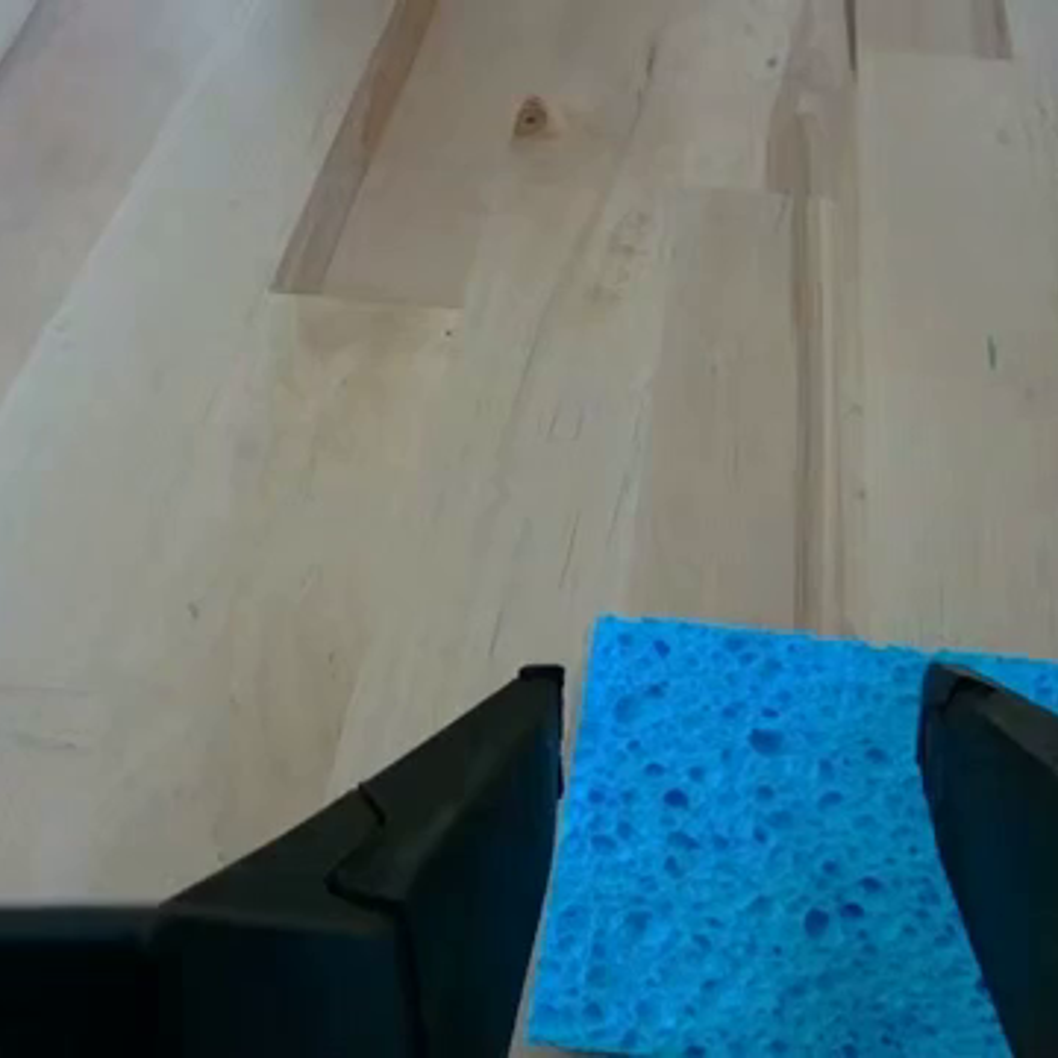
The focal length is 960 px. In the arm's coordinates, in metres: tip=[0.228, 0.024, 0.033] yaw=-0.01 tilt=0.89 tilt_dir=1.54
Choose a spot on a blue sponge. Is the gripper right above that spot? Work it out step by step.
Blue sponge: at (844, 824)
Going straight down, the gripper lands at: (726, 794)
Gap right in the image ≈ 0.017 m
Gap up in the image ≈ -0.004 m
Image right, in the arm's axes = (cos(yaw), sin(yaw)) = (cos(-0.01), sin(-0.01)) = (1.000, -0.010)
Image up, in the arm's axes = (-sin(yaw), cos(yaw)) = (0.010, 1.000)
Move = gap right × image right + gap up × image up = 0.017 × (1.000, -0.010) + (-0.004) × (0.010, 1.000) = (0.017, -0.004) m
Goal = tip + move = (0.228, 0.024) + (0.017, -0.004) = (0.245, 0.020) m
Distance to move = √(0.017² + (-0.004)²) = 0.017 m
Lined up (within 0.02 m)? 0.017 < 0.02, so yes
